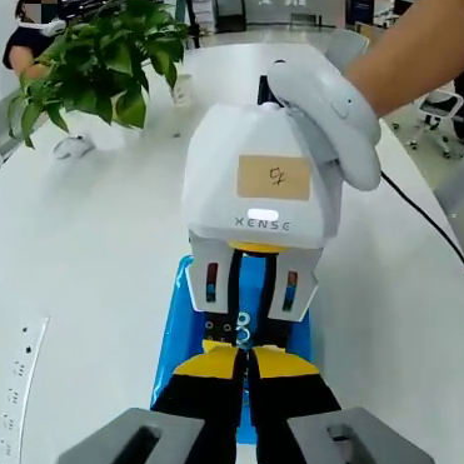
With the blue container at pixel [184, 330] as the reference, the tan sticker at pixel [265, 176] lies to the right in the picture.
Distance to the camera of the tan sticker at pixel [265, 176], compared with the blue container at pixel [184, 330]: closer.
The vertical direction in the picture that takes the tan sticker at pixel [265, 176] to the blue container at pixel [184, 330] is down.
